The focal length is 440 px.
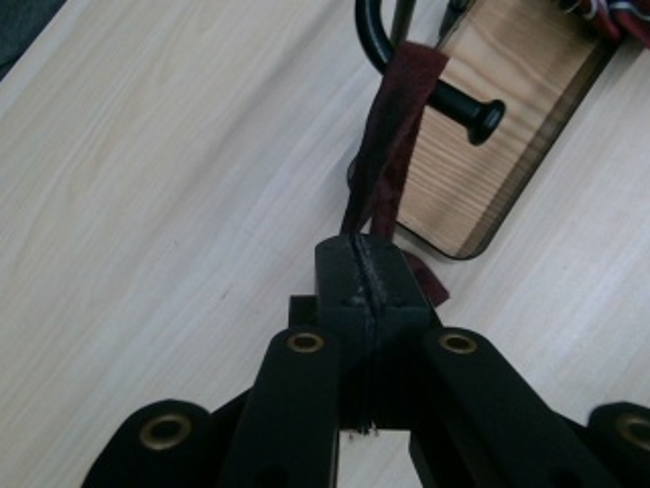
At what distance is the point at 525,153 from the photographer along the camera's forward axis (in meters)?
0.30

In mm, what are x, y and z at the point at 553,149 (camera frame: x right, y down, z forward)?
(157, -65, 305)

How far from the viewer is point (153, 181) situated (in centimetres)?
32.4

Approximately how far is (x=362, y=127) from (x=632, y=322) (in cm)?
22.0

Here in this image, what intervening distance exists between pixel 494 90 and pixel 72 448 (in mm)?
385

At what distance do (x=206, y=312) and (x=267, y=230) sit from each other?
0.234 feet

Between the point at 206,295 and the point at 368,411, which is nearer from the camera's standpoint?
the point at 368,411

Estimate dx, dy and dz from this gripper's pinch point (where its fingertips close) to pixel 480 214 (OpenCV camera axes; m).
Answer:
(0.096, -0.027, 0.181)

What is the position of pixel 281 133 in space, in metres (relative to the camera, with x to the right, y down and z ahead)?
(-0.032, -0.081, 0.321)

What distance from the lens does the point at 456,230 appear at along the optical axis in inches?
11.59

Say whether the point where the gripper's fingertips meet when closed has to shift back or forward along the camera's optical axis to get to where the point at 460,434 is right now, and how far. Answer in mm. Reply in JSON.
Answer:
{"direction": "back", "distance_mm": 54}

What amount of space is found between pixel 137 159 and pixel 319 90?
0.479 ft

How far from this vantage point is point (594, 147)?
30.4 centimetres

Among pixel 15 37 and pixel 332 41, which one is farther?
pixel 15 37

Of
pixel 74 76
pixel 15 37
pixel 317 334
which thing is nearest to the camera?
pixel 317 334

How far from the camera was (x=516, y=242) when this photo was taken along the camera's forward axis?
0.30 meters

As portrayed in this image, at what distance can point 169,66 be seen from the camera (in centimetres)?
33.6

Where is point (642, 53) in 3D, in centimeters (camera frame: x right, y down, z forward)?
(22.2, -13.3, 31.0)

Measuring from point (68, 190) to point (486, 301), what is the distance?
1.032 ft

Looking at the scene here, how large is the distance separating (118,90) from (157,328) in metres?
0.19

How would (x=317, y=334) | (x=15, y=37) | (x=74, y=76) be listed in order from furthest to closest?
(x=15, y=37) > (x=74, y=76) > (x=317, y=334)

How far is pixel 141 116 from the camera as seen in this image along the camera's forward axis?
0.33 meters

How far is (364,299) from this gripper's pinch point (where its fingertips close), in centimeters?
2.9

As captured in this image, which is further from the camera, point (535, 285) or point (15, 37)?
point (15, 37)

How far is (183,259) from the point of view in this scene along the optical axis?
314 millimetres

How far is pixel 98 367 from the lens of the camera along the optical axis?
12.16 inches

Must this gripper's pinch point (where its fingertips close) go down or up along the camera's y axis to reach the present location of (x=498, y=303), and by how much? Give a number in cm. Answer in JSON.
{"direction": "down", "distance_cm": 3.2}
